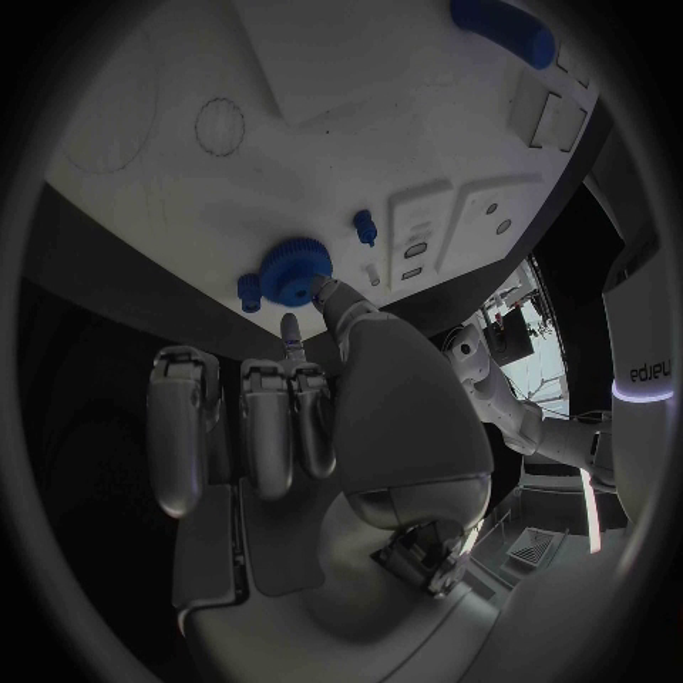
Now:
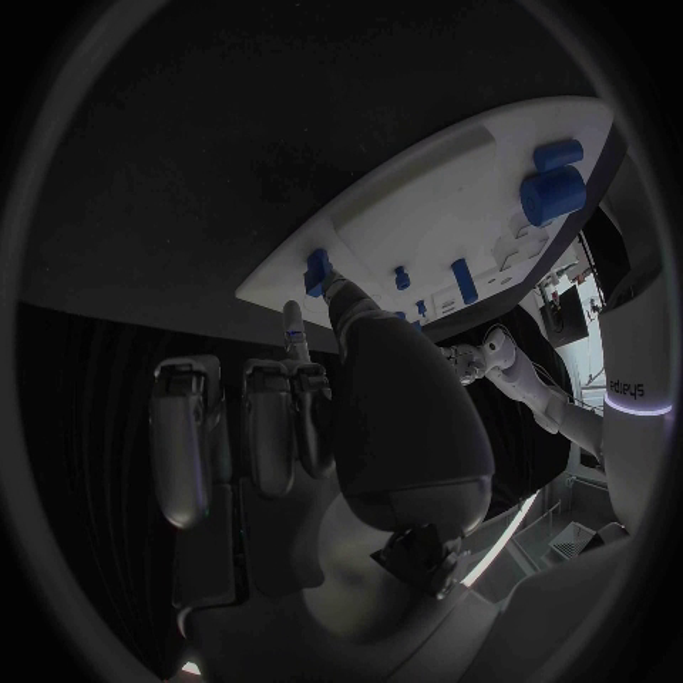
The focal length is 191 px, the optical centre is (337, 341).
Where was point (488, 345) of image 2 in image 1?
[459, 348]
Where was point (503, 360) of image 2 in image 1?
[477, 370]
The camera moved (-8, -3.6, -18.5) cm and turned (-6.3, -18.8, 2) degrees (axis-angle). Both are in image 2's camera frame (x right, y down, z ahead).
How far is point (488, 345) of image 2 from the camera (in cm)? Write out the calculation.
Match in image 1: (459, 348)
Lens distortion: too large to triangulate
Depth ~ 41.3 cm
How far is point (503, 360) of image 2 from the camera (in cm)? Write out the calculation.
Match in image 1: (477, 370)
Lens distortion: too large to triangulate
Depth ~ 39.4 cm
